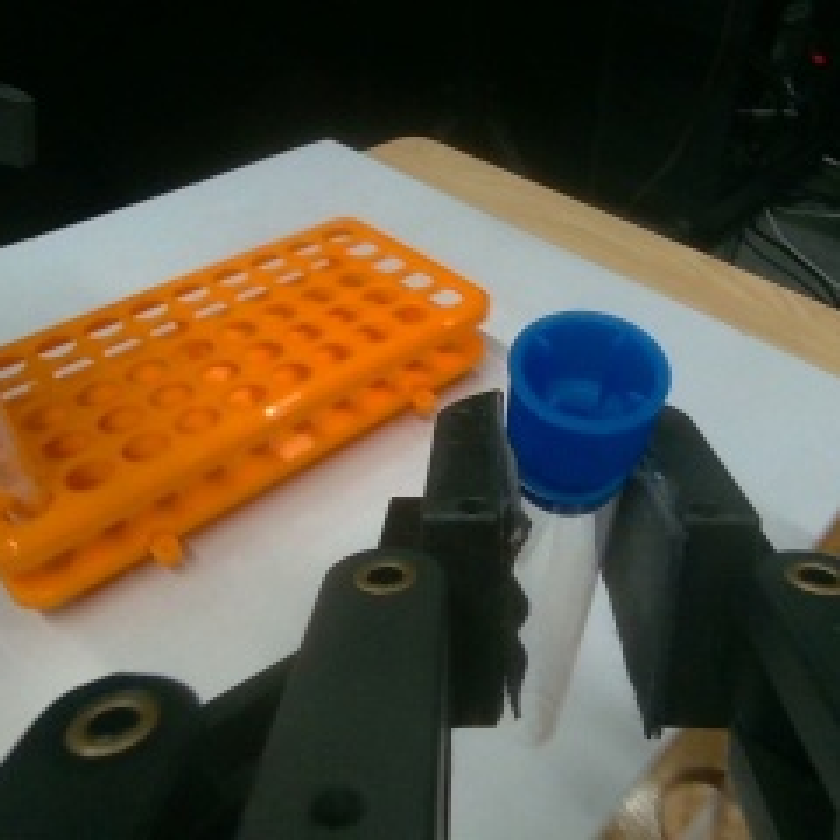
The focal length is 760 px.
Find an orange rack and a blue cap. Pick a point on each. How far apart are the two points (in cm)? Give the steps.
Orange rack: at (176, 397), depth ≈ 32.2 cm
Blue cap: at (589, 365), depth ≈ 7.2 cm
Difference in the image plane ≈ 14.0 cm
Depth difference = 32.2 − 7.2 = 25.0 cm
Distance = √(difference in the image plane² + depth difference²) = √(14.0² + 25.0²) = 28.7 cm
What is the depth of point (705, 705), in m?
0.081
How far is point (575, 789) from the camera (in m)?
0.247
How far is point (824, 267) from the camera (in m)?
1.758
